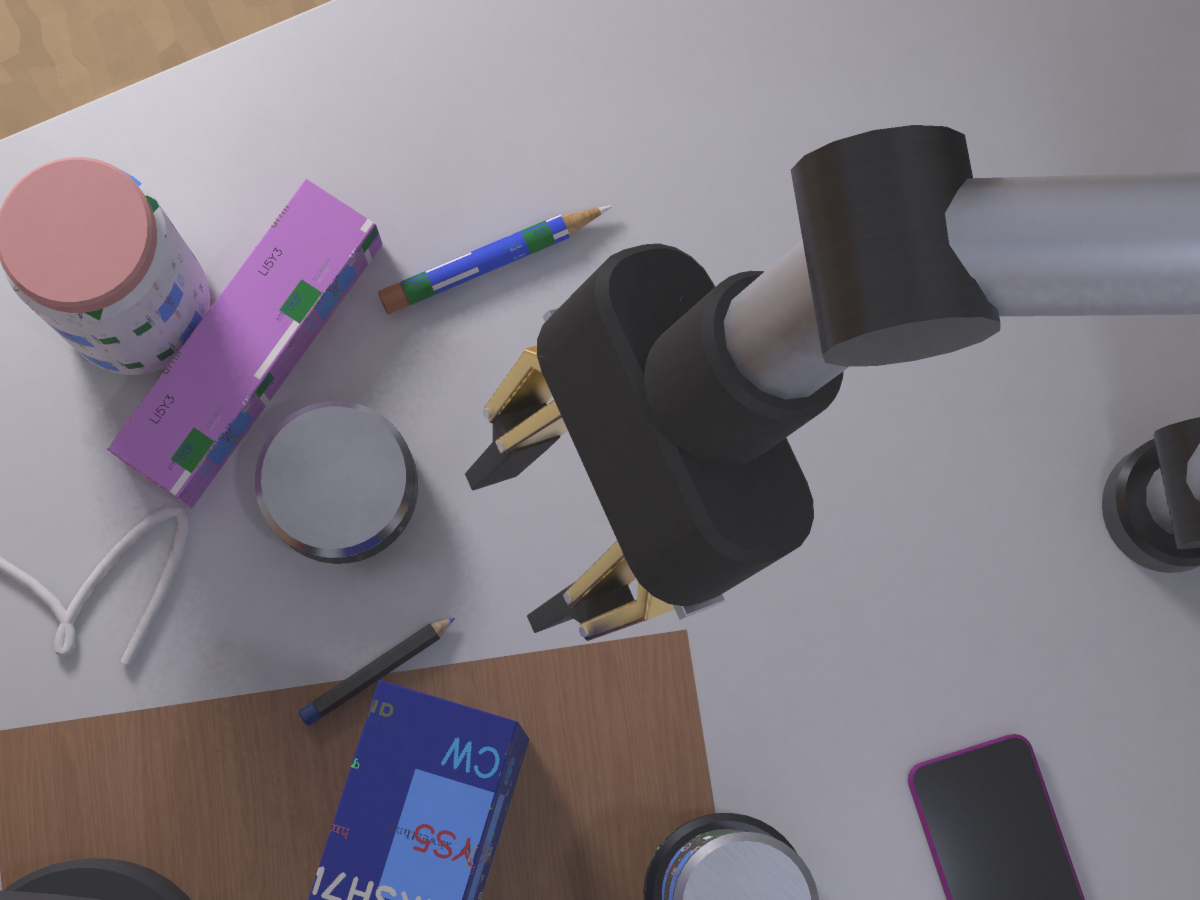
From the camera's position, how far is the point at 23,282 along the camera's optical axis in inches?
36.10

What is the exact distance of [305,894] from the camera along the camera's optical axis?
3.283 ft

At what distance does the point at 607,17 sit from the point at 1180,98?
1.092 feet

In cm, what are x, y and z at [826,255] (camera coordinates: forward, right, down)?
(56.8, 6.8, -5.8)

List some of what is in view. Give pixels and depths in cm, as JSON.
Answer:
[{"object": "box", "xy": [247, 343], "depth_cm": 101.6}, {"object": "can", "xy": [336, 482], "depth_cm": 100.7}]

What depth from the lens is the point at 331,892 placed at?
0.80 meters

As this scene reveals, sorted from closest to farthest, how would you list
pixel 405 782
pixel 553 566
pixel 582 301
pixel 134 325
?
pixel 582 301 → pixel 405 782 → pixel 134 325 → pixel 553 566

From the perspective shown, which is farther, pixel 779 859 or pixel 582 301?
pixel 779 859

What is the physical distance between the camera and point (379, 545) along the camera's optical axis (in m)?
1.01

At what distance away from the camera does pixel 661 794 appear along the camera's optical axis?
1013 millimetres

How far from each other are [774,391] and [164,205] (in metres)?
0.55

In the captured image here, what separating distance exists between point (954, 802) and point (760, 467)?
39.6 centimetres

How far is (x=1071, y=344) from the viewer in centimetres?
106.2

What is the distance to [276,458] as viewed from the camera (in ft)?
3.31

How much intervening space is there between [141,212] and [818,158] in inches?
18.02

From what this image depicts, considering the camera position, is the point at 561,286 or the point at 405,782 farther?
the point at 561,286

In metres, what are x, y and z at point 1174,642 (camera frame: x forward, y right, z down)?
(1.031, 0.313, 0.105)

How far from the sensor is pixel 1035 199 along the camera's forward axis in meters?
0.56
